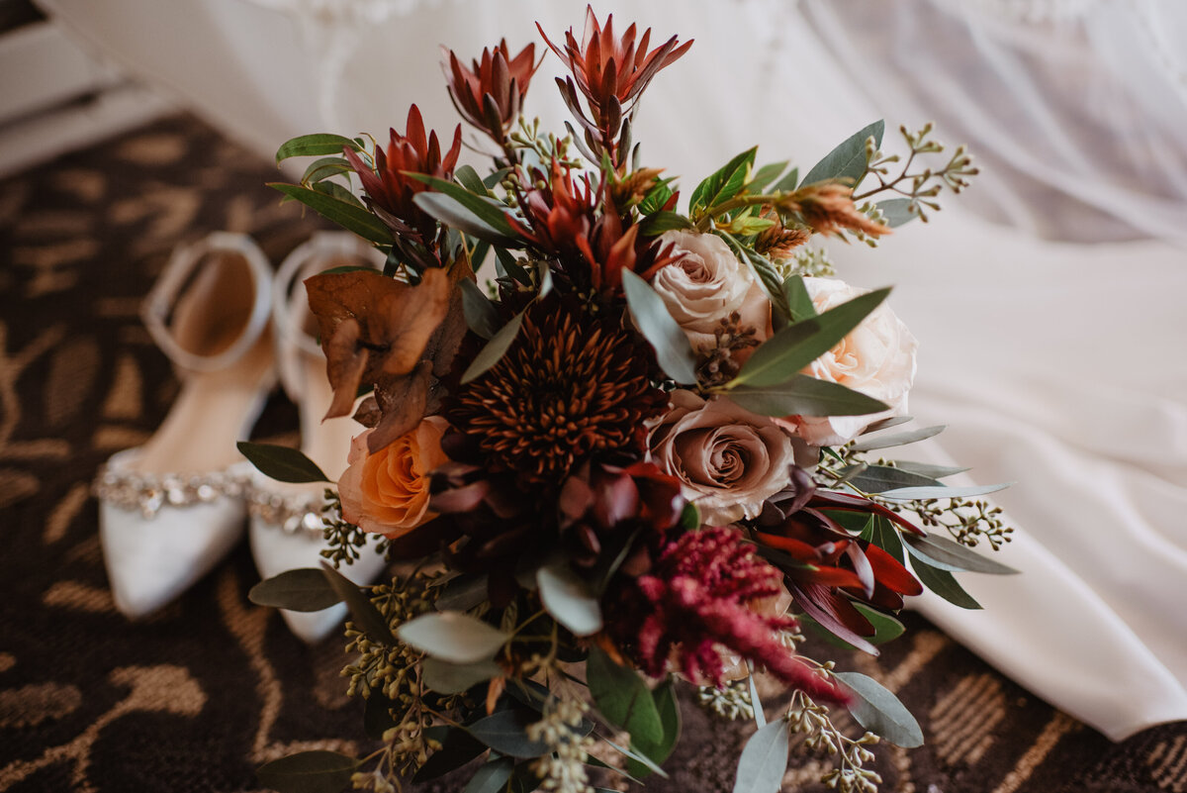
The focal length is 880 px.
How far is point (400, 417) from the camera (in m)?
0.41
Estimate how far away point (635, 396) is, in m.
0.40
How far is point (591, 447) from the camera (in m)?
0.40
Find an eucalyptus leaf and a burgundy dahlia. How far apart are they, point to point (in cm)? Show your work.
Eucalyptus leaf: pixel (805, 399), depth ≈ 38.9 cm
Burgundy dahlia: pixel (559, 397), depth ≈ 40.2 cm
Offset across the image ≈ 10.9 cm
Depth offset = 40.2 - 38.9 = 1.3 cm
Straight-line distance = sqrt(offset across the image^2 + depth offset^2) = sqrt(10.9^2 + 1.3^2) = 11.0 cm
